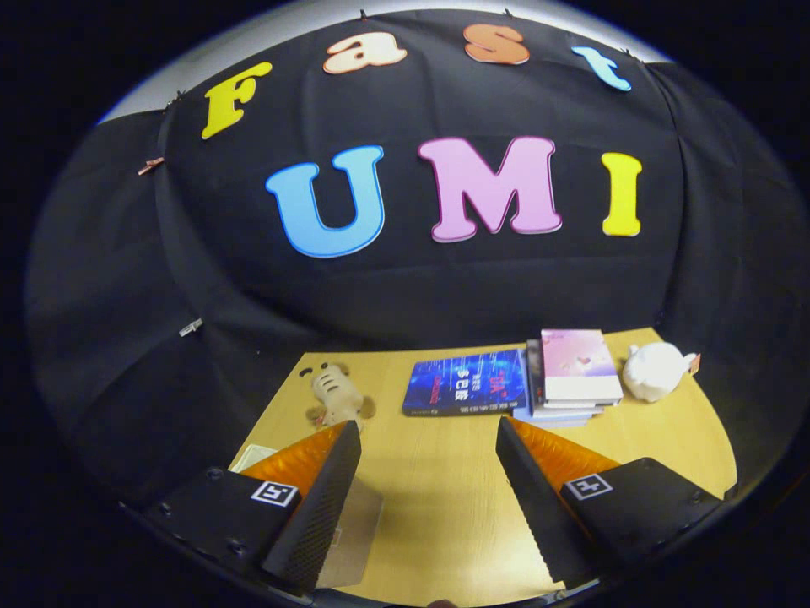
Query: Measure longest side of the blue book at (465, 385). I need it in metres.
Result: 0.27m
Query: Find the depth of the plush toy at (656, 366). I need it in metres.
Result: 0.45m
